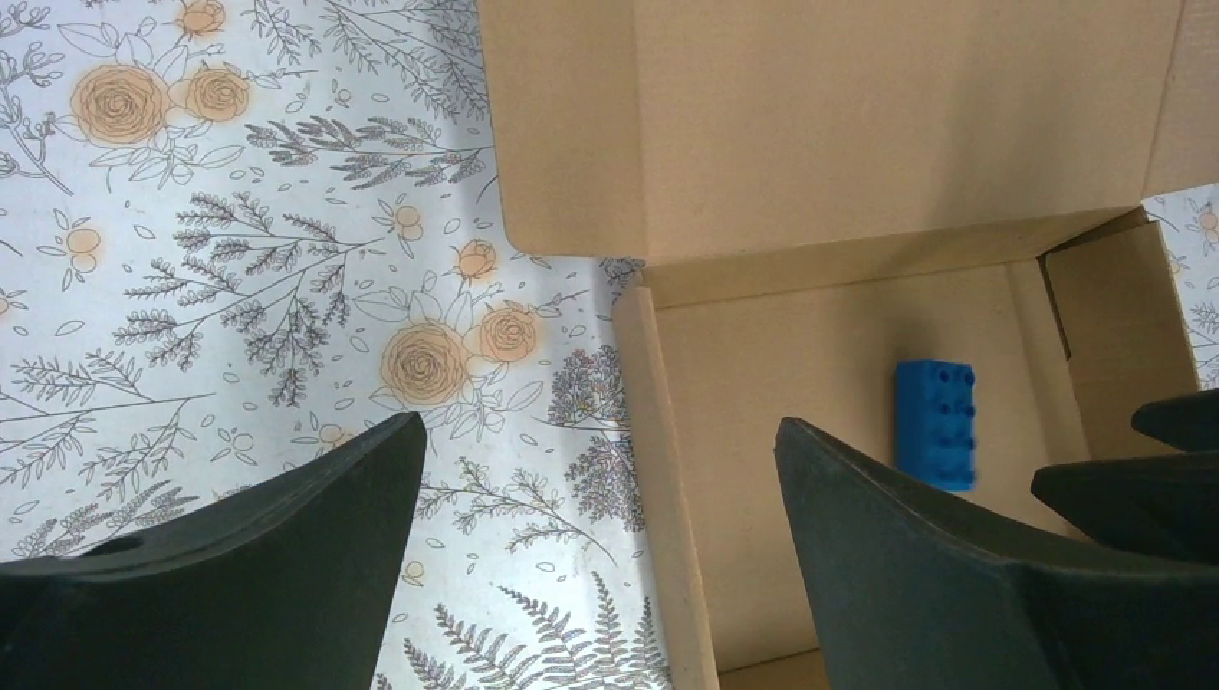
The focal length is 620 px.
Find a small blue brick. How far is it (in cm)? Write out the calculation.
Pixel: (933, 384)
Edges: (896, 425), (972, 425)
Size in the image = 972 − 896 = 76 px
Real size ≈ 3.6 cm
Depth = focal length × real size ÷ size in the image = 620 × 3.6 ÷ 76 = 29.4 cm
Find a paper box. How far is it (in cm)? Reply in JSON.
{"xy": [870, 168], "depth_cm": 25.8}
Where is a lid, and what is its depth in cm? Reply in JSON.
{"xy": [713, 122], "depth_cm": 23.7}
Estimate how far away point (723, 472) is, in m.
0.305
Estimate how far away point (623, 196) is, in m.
0.235
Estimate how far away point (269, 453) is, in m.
0.273
